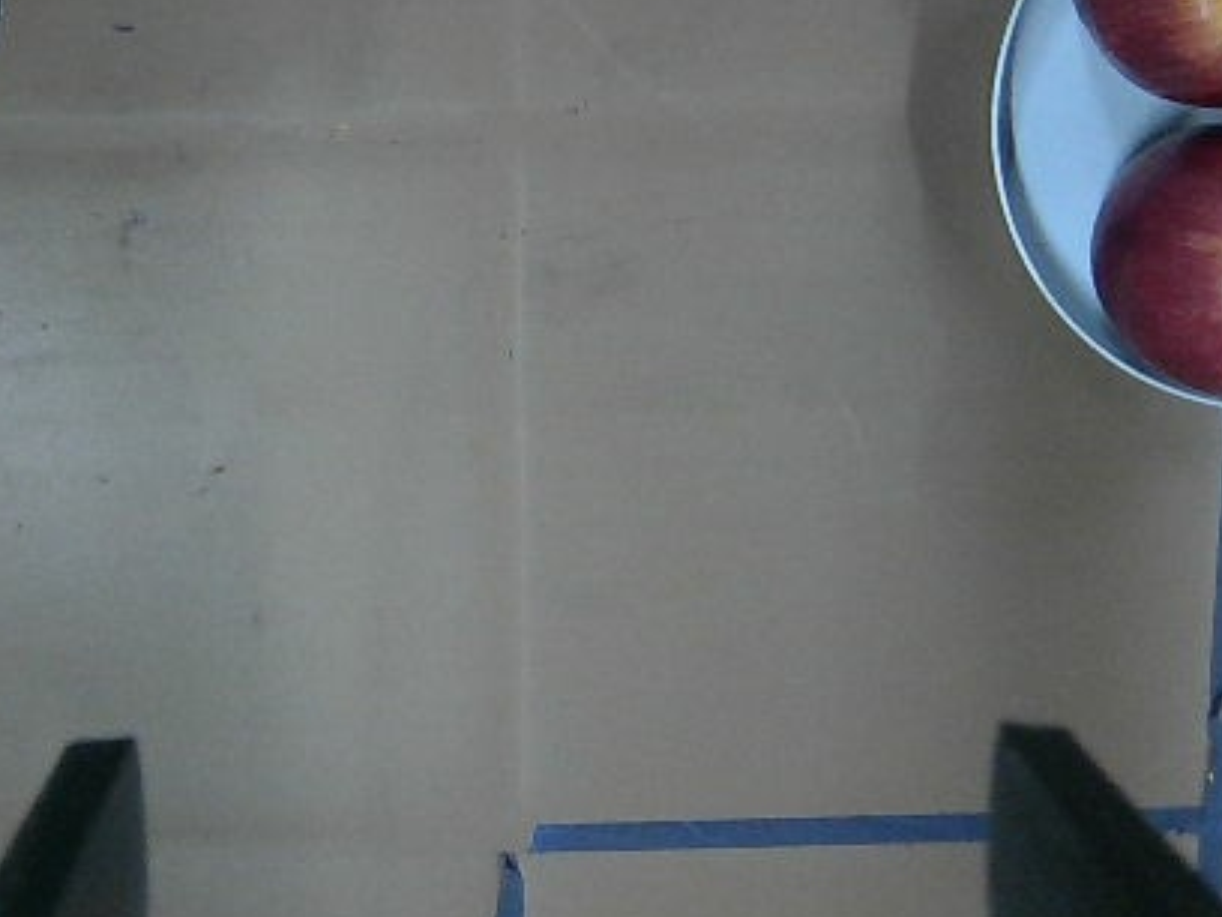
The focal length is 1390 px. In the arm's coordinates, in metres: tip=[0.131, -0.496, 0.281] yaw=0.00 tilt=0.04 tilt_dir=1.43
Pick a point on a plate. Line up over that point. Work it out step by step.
Plate: pixel (1070, 115)
Spot straight below the gripper: (490, 383)
Offset right in the image ≈ 0.180 m
Offset up in the image ≈ 0.081 m
Image right, in the arm's axes = (cos(yaw), sin(yaw)) = (cos(0.00), sin(0.00)) = (1.000, 0.000)
Image up, in the arm's axes = (-sin(yaw), cos(yaw)) = (0.000, 1.000)
Move = offset right × image right + offset up × image up = 0.180 × (1.000, 0.000) + 0.081 × (0.000, 1.000) = (0.180, 0.081) m
Target = tip + move = (0.131, -0.496) + (0.180, 0.081) = (0.311, -0.415) m
Distance to move = √(0.180² + 0.081²) = 0.197 m
Lined up before the move (within 0.02 m)? 0.197 ≥ 0.02, so no
